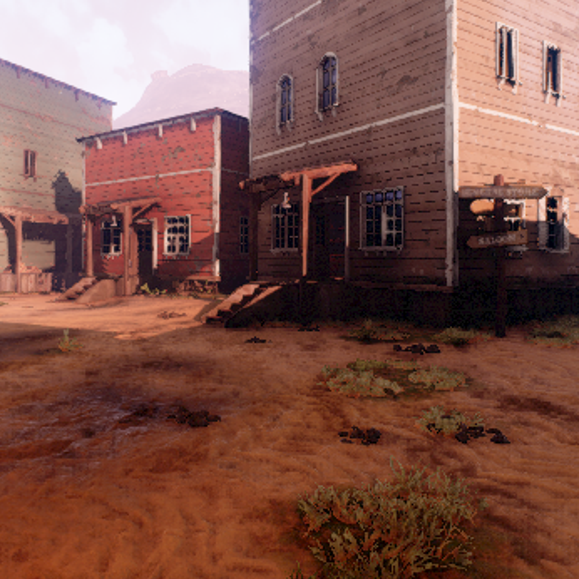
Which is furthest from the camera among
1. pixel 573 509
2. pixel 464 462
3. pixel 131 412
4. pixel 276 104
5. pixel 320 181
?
pixel 276 104

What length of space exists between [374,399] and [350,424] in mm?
1095

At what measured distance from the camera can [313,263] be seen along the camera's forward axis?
1583cm

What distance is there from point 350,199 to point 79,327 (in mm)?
7611

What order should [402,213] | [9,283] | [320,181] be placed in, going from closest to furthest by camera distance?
[402,213] < [320,181] < [9,283]

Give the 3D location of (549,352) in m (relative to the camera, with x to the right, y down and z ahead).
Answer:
(4.34, 1.01, 9.58)

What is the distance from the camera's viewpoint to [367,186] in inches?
545

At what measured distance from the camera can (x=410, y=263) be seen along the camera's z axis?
1286cm

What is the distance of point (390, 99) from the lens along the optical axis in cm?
1311

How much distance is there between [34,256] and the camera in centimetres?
2620

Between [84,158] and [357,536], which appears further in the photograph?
[84,158]

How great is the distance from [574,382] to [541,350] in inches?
71.4

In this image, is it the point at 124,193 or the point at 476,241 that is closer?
the point at 476,241

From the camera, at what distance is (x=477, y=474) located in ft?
14.6

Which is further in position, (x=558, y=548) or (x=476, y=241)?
(x=476, y=241)

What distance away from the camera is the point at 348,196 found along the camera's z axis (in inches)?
564

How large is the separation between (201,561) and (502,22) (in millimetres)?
13661

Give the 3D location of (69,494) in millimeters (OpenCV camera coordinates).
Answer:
(-1573, 1444, 3792)

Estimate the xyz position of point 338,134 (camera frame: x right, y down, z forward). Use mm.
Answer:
(1313, -4284, 14587)

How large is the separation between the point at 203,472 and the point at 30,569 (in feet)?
4.97

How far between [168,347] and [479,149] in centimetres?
823

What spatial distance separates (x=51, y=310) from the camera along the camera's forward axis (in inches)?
631

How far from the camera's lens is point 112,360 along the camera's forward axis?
27.5 feet
